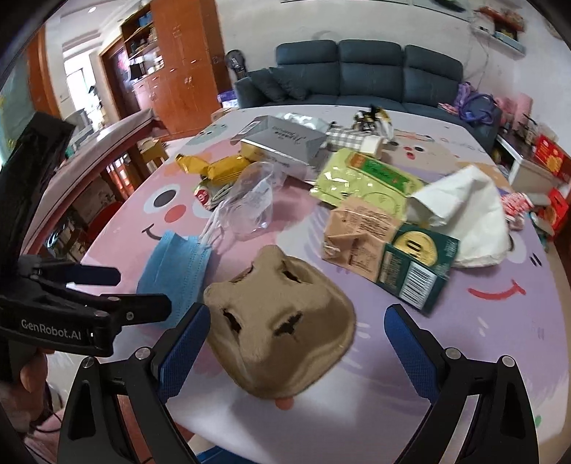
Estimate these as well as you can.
**Question:** distance from camera to the spot at pixel (399,250) (m)?
**Answer:** ~0.16 metres

**Question:** What's the z-distance of the spot at pixel (445,359) from the camera (m)?
**Answer:** ~0.06 metres

**Question:** How far does the camera sit from the spot at pixel (466,122) (m)?
**Answer:** ~1.40 metres

**Question:** The spot at pixel (456,108) or the spot at pixel (315,90), which one's closer?
**Answer:** the spot at pixel (456,108)

**Question:** which one closer to camera, the spot at pixel (427,311) or the spot at pixel (186,112)?
**Answer:** the spot at pixel (427,311)

